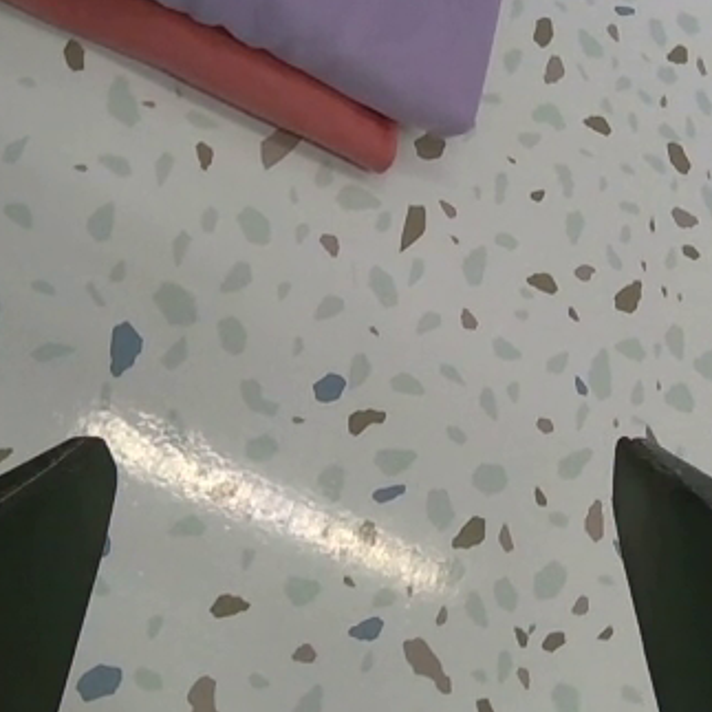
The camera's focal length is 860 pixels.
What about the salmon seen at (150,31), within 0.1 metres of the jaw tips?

No

